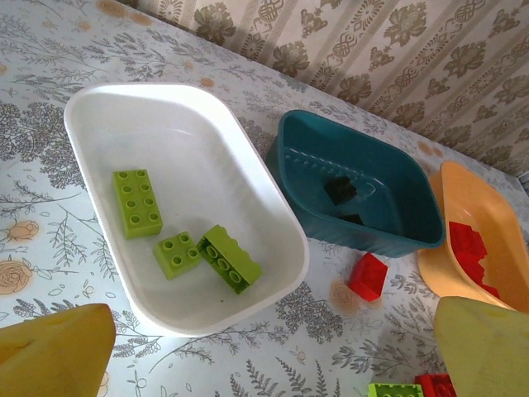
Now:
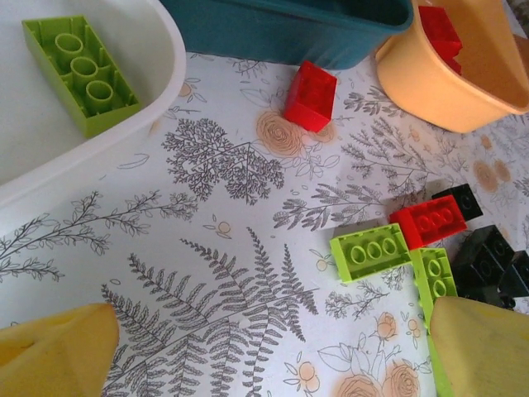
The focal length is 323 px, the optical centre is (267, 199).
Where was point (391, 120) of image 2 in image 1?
[425, 300]
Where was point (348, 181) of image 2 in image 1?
[386, 342]
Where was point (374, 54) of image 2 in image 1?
[416, 250]
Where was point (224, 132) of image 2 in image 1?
[310, 290]
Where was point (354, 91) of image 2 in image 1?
[399, 273]
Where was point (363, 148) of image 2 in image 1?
[400, 318]
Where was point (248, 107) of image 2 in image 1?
[326, 275]
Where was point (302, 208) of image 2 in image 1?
[352, 354]
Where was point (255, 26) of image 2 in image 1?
[342, 232]
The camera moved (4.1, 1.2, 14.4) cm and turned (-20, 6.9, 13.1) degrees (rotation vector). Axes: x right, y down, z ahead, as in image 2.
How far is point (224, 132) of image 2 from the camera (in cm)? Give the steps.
Match in image 1: (310, 290)
Lens distortion: small
With the camera's turn undone = (310, 290) rotated by (20, -6.9, -13.1) degrees = (276, 168)
Disparity in x = 276 − 224 = 52 px
Pixels from centre = 276 − 267 = 9 px
Depth = (focal length × move right − pixels from centre × move ahead) ÷ disparity = (323 × 4.1 − 9 × 14.4) ÷ 52 = (1324.3 − 129.6) ÷ 52 = 1194.7 ÷ 52 = 23.0 cm
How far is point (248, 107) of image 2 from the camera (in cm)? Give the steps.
Match in image 1: (326, 275)
Lens distortion: small
With the camera's turn undone = (326, 275) rotated by (20, -6.9, -13.1) degrees = (288, 151)
Disparity in y = 151 − 107 = 44 px
Pixels from centre = 151 − 199 = -48 px
Depth = (focal length × move down − pixels from centre × move ahead) ÷ disparity = (323 × 1.2 − (-48) × 14.4) ÷ 44 = (387.6 − (-691.2)) ÷ 44 = 1078.8 ÷ 44 = 24.5 cm
